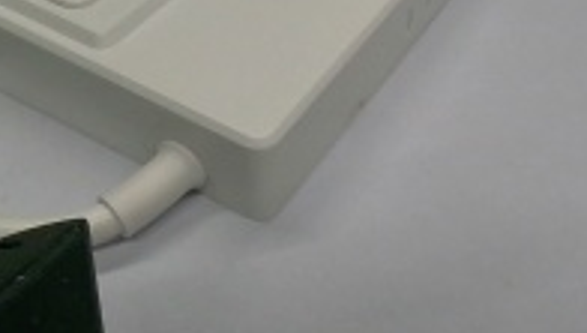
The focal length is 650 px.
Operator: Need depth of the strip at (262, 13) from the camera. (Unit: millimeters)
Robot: 156 millimeters.
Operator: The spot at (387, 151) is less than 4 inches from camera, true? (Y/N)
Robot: N.
